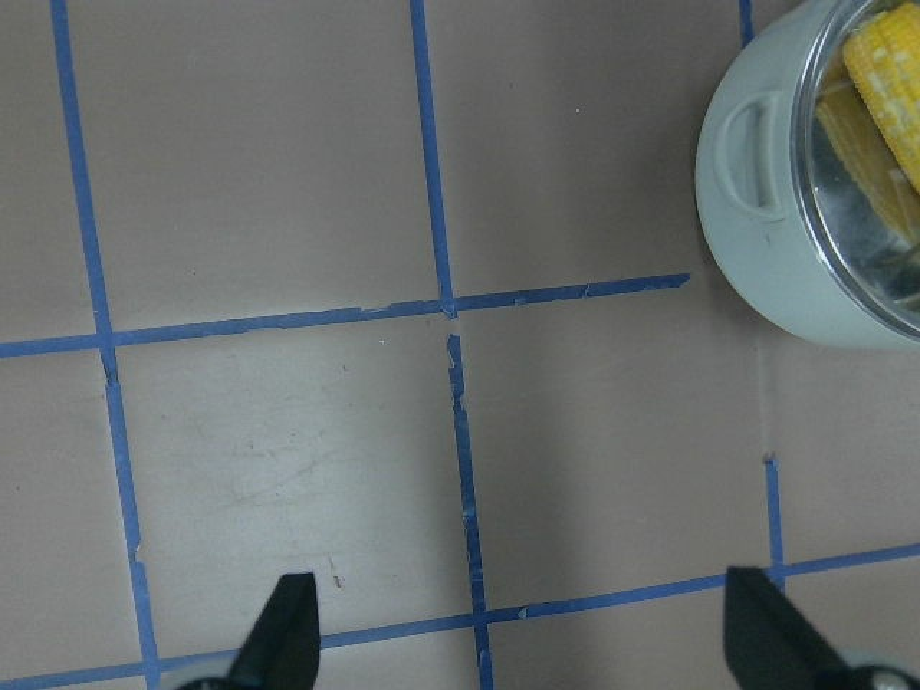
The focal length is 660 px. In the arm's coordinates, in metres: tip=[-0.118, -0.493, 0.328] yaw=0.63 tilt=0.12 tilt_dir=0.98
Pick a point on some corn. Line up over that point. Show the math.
Corn: at (883, 49)
Spot straight below the gripper: (432, 396)
Error right in the image ≈ 0.280 m
Error up in the image ≈ 0.226 m
Image right, in the arm's axes = (cos(yaw), sin(yaw)) = (cos(0.63), sin(0.63)) = (0.808, 0.589)
Image up, in the arm's axes = (-sin(yaw), cos(yaw)) = (-0.589, 0.808)
Move = error right · image right + error up · image up = 0.280 · (0.808, 0.589) + 0.226 · (-0.589, 0.808) = (0.093, 0.348) m
Goal = tip + move = (-0.118, -0.493) + (0.093, 0.348) = (-0.025, -0.145) m
Length of the move = √(0.093² + 0.348²) = 0.360 m
Lined up to begin with (within 0.02 m)? 0.360 ≥ 0.02, so no
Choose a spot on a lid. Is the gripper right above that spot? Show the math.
Lid: at (851, 143)
Spot straight below the gripper: (432, 396)
Error right in the image ≈ 0.295 m
Error up in the image ≈ 0.179 m
Image right, in the arm's axes = (cos(yaw), sin(yaw)) = (cos(0.63), sin(0.63)) = (0.808, 0.589)
Image up, in the arm's axes = (-sin(yaw), cos(yaw)) = (-0.589, 0.808)
Move = error right · image right + error up · image up = 0.295 · (0.808, 0.589) + 0.179 · (-0.589, 0.808) = (0.133, 0.318) m
Goal = tip + move = (-0.118, -0.493) + (0.133, 0.318) = (0.015, -0.175) m
Length of the move = √(0.133² + 0.318²) = 0.345 m
Lined up (within 0.02 m)? 0.345 ≥ 0.02, so no
